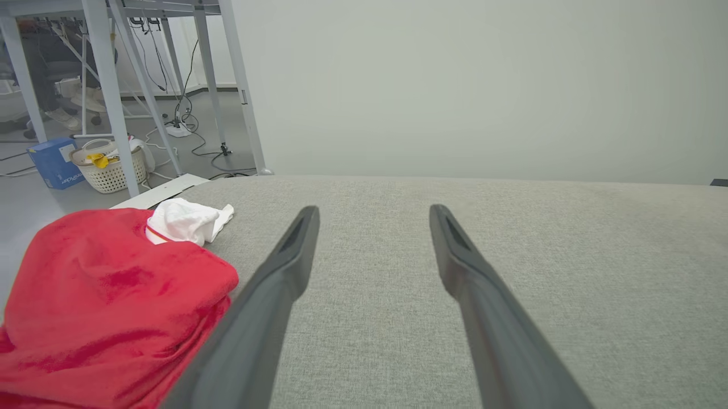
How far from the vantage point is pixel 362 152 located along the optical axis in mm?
655

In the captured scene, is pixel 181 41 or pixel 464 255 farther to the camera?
pixel 181 41

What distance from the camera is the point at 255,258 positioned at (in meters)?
0.282

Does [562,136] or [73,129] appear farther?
[73,129]

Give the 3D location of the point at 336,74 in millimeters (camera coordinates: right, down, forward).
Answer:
(-55, -250, 571)

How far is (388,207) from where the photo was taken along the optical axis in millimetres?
355

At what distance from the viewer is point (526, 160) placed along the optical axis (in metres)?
0.614

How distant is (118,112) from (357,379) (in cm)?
102.8

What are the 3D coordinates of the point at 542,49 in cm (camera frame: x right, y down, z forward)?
(33.3, -27.3, 50.3)

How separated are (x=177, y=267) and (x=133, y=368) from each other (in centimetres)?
8.4

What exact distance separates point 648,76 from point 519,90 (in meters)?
0.245

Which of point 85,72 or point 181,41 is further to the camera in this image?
point 181,41

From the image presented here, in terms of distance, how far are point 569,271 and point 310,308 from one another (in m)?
0.241

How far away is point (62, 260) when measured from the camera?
240mm

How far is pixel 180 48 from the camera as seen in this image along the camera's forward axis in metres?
2.059

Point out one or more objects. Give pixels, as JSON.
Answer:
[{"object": "garment", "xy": [102, 307]}]

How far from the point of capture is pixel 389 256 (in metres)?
0.280

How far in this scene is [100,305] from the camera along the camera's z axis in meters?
0.211
